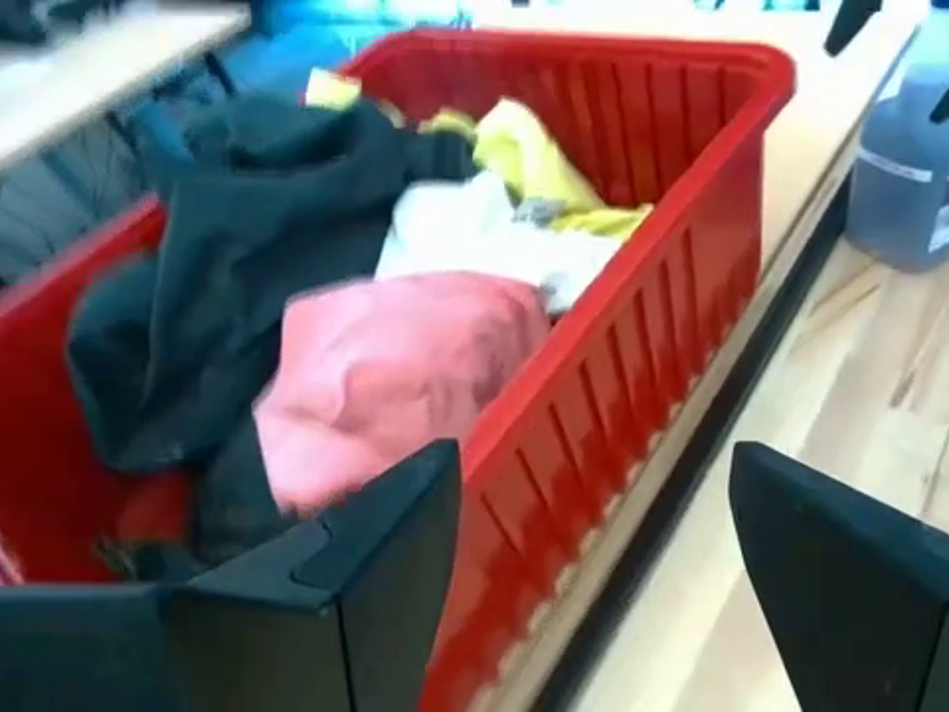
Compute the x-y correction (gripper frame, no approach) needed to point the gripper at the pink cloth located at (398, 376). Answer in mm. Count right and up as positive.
[-105, -96]
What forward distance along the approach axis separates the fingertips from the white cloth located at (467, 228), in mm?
443
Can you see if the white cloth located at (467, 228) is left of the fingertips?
Yes.
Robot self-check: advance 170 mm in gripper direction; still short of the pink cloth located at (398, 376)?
Yes.
